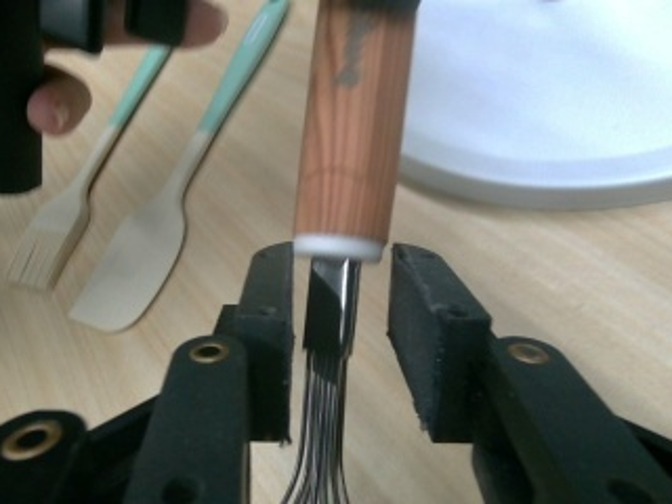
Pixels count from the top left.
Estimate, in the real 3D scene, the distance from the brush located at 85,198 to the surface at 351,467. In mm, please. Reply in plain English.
Straight-line distance, the brush located at 85,198 to the surface at 351,467: 186 millimetres.
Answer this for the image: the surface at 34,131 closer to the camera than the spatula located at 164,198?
Yes.
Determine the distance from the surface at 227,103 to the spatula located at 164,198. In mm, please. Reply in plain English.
Straight-line distance, the surface at 227,103 to the spatula located at 164,198: 58 millimetres.
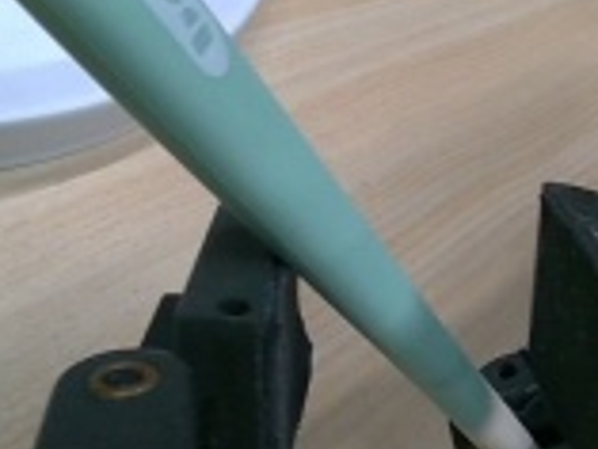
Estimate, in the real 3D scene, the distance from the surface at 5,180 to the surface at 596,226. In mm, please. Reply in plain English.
Straight-line distance, the surface at 5,180 to the surface at 596,226: 102 millimetres.
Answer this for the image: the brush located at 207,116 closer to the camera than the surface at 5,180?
Yes.
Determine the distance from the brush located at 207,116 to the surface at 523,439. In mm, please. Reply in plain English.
Straight-line distance, the brush located at 207,116 to the surface at 523,439: 71 millimetres.
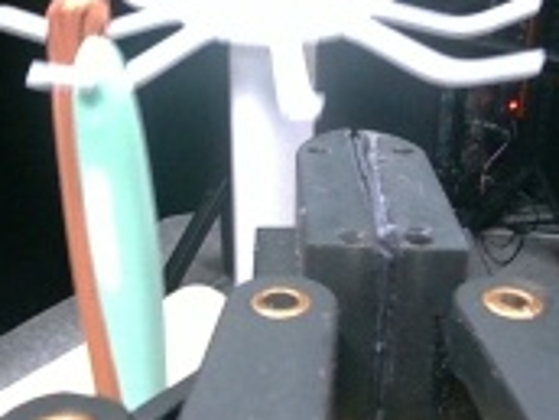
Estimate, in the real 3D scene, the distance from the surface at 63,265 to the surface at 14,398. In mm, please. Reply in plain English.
Straight-line distance, the surface at 63,265 to the surface at 14,398: 973 millimetres.
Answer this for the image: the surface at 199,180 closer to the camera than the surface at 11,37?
No.
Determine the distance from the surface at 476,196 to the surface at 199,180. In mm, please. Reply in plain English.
Straight-line distance, the surface at 476,196 to the surface at 199,180: 784 millimetres.
